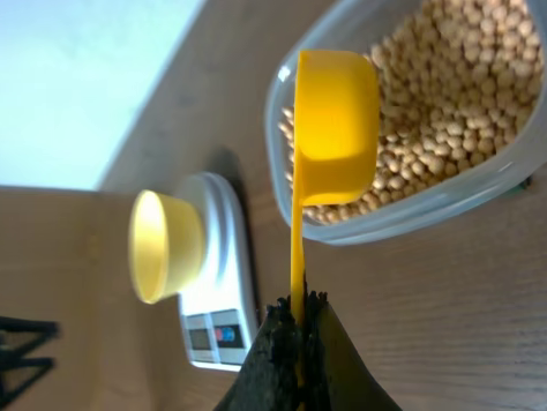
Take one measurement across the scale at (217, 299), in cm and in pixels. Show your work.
True size ~ 21.5 cm
Edges: (199, 173), (225, 370)
Apparent size = sqrt((225 - 199)**2 + (370 - 173)**2) = 199 px
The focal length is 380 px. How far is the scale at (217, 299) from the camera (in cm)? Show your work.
Depth = focal length * true size / apparent size = 380 * 21.5 / 199 = 41.1 cm
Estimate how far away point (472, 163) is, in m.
0.17
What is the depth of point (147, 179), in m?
0.71
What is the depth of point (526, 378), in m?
0.18
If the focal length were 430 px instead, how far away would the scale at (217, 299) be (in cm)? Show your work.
Depth = focal length * true size / apparent size = 430 * 21.5 / 199 = 46.5 cm
